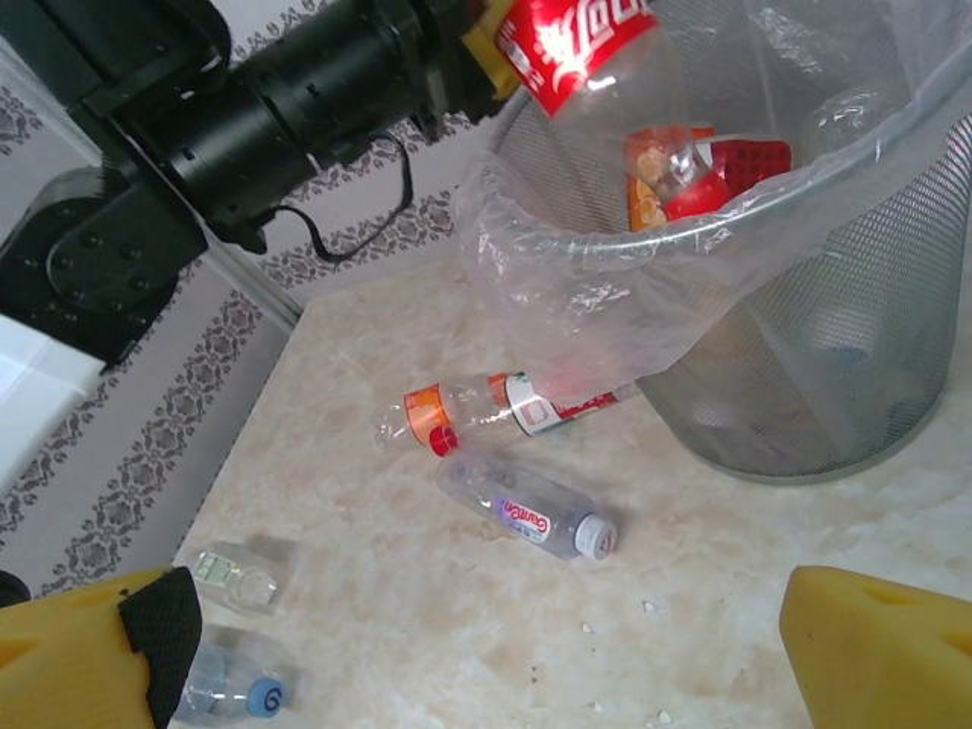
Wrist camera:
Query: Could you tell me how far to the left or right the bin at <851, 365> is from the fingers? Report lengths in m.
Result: 0.204 m right.
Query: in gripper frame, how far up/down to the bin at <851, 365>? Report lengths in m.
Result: 0.068 m down.
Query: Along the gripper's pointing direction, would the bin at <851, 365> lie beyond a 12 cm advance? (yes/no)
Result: Yes.
